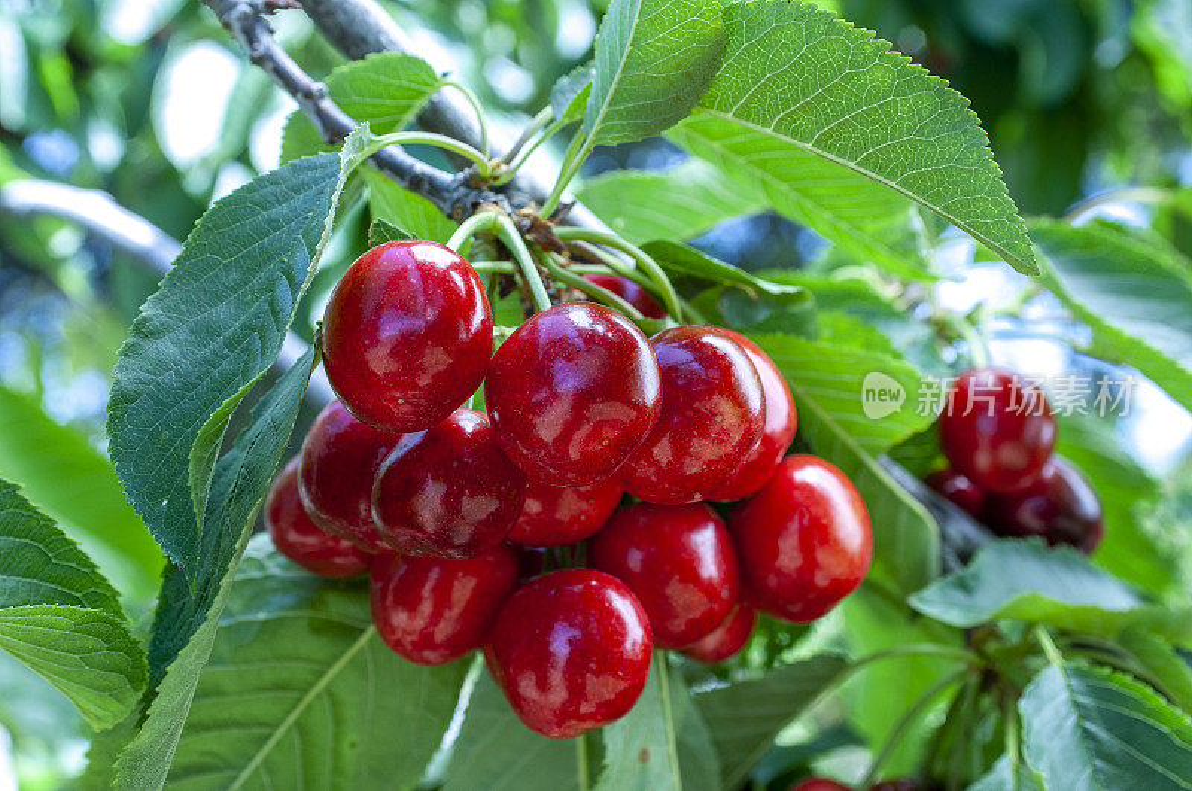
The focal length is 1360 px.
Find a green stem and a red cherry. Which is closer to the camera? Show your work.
Green stem: at (636, 256), depth ≈ 21.9 cm
Red cherry: at (407, 335), depth ≈ 17.3 cm
Compare the depths: 17.3 < 21.9
Answer: red cherry
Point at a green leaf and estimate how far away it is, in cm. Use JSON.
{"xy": [215, 341], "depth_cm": 17.7}
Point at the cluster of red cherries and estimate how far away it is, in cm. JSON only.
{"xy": [556, 487], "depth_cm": 19.9}
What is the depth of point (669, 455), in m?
0.188
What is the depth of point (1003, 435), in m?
0.283
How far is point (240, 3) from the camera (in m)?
0.232
